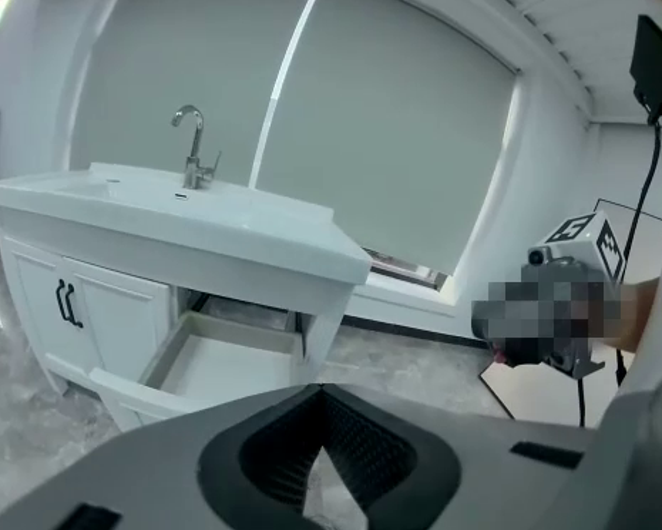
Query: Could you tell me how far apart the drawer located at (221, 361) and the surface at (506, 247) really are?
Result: About 2.14 metres.
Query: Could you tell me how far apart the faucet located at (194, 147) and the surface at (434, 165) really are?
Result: About 1.56 metres.
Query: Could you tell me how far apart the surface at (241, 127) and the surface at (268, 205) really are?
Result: About 1.00 metres.
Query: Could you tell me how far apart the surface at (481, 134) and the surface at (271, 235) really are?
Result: About 2.00 metres.
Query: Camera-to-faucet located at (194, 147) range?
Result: About 0.61 metres.
